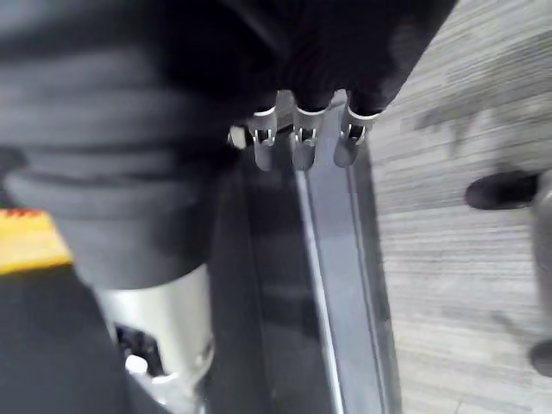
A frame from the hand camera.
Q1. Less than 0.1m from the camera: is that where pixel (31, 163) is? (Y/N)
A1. Y.

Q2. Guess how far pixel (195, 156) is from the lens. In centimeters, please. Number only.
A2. 9.3

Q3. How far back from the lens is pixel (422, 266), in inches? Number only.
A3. 23.0

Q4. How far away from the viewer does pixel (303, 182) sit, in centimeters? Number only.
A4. 55.4

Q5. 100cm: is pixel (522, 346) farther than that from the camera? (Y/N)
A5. N.

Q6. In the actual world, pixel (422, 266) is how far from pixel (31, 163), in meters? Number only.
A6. 0.669

